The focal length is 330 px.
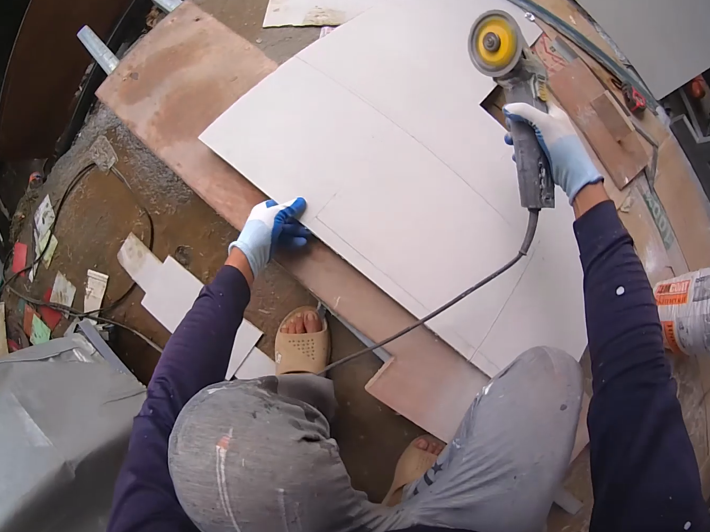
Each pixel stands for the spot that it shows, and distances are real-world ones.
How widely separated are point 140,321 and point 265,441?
2.226 feet

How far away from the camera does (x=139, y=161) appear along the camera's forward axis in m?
0.669

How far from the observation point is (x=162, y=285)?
661 millimetres

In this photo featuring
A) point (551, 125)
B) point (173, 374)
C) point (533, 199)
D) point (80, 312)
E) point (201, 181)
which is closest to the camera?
point (173, 374)

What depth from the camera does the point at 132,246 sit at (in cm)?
66.1

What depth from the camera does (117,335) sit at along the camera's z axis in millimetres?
674

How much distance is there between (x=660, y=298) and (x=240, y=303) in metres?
1.091

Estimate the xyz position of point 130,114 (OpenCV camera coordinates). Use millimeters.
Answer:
(-536, -361, 575)

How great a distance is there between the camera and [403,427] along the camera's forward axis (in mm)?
699

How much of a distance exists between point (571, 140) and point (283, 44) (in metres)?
0.728

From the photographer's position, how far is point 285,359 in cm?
63.4

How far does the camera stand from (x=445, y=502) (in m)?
0.340

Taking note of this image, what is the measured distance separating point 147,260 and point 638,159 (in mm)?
1387

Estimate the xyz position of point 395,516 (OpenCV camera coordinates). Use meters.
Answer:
(0.055, 0.345, 0.348)

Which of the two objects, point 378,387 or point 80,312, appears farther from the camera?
point 80,312

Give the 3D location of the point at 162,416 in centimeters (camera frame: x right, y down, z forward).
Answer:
(-18.8, 14.7, 25.2)

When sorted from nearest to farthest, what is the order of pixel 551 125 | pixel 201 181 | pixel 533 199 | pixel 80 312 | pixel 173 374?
pixel 173 374
pixel 551 125
pixel 533 199
pixel 201 181
pixel 80 312

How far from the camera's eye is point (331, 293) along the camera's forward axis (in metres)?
0.579

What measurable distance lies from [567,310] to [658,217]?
546mm

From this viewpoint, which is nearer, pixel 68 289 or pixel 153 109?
pixel 153 109

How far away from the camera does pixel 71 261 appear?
0.662m

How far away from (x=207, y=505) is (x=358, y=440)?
0.603 metres

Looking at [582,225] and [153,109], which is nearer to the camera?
[582,225]
